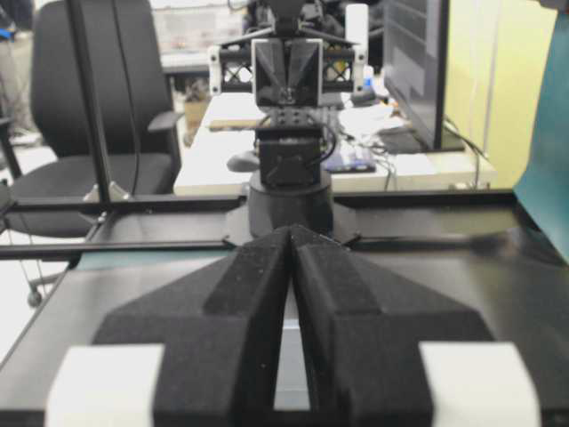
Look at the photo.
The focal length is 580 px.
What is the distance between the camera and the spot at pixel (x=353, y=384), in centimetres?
7.7 centimetres from the camera.

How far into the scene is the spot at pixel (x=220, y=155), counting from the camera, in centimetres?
About 119.6 centimetres.

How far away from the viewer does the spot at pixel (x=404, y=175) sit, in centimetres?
109.6 centimetres from the camera.

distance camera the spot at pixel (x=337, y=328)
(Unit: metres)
I'd estimate 0.082 metres.

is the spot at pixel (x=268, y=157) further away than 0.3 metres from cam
yes

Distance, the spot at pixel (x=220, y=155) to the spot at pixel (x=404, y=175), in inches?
Best guess: 14.8 inches.

